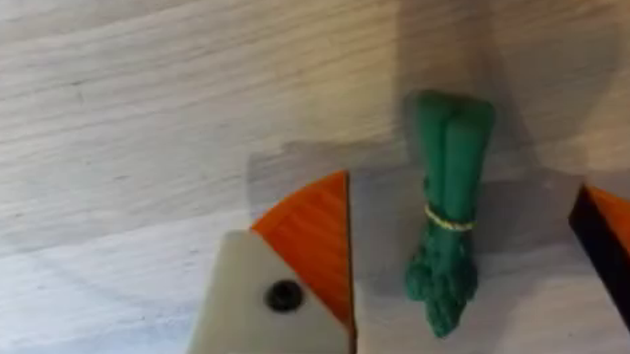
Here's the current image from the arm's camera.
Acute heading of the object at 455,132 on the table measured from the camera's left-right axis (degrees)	89
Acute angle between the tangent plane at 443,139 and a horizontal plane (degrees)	46
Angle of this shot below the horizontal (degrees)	65
